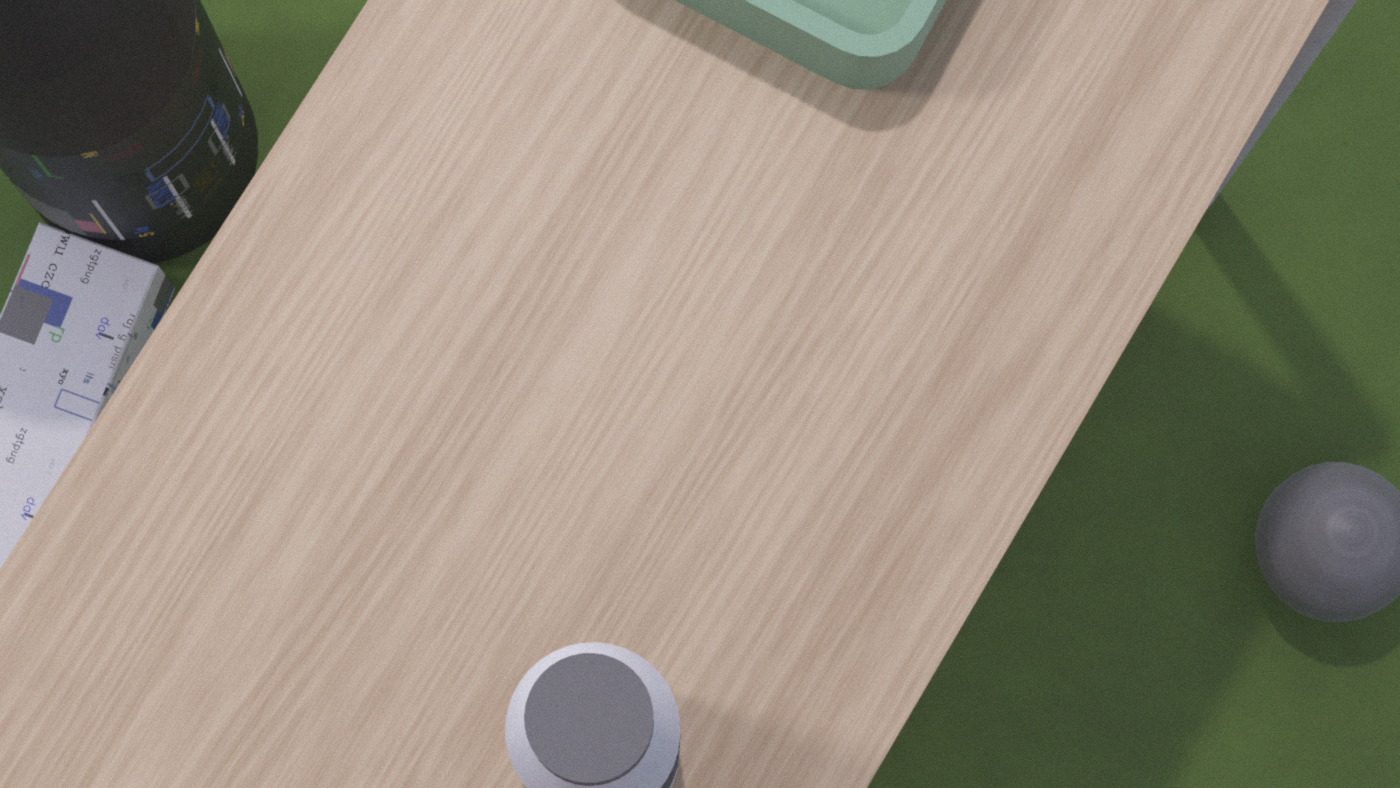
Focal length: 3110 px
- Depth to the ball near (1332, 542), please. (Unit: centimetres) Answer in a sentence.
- The depth is 107.3 centimeters.
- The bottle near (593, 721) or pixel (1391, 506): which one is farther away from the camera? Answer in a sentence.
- The more distant is pixel (1391, 506).
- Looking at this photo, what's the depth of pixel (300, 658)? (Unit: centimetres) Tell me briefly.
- Somewhere near 84.1 centimeters.
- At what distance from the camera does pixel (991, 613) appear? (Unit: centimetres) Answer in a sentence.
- That's 112.3 centimeters.
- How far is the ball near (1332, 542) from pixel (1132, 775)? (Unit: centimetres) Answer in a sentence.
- It comes to 11.4 centimeters.
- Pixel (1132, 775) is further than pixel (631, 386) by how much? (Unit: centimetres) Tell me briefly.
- About 25.8 centimeters.
